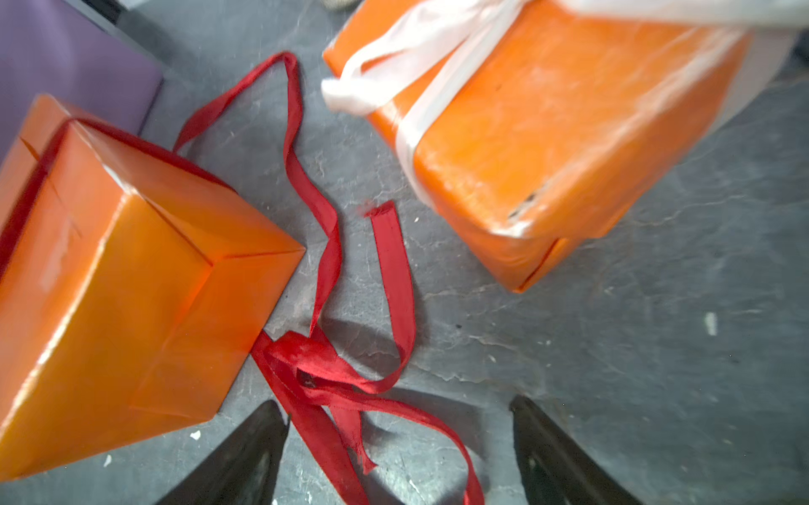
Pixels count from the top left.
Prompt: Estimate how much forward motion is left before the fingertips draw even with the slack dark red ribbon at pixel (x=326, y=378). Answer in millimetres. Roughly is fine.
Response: About 55 mm

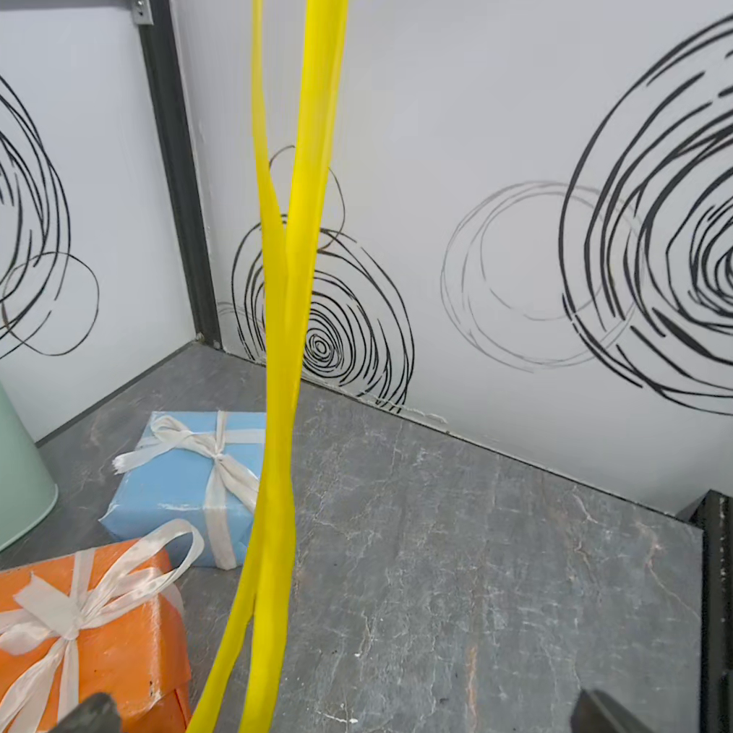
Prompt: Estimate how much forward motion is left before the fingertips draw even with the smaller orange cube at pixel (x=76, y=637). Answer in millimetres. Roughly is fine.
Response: About 172 mm

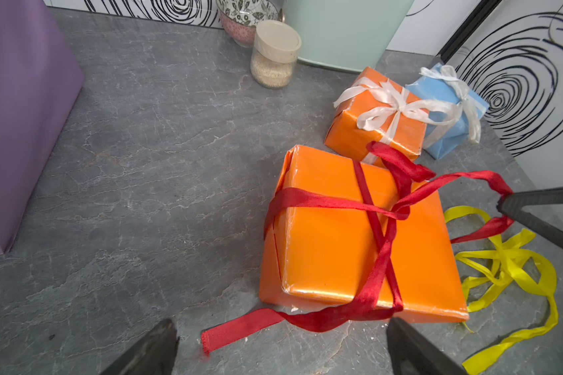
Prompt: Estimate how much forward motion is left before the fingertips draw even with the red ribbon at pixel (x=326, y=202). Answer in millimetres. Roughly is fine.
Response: About 117 mm

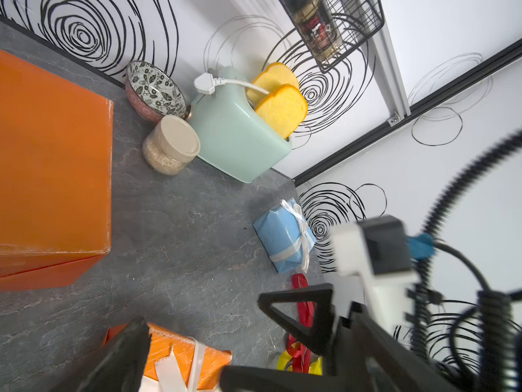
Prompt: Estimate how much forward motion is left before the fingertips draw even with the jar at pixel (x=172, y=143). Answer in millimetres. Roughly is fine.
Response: About 294 mm

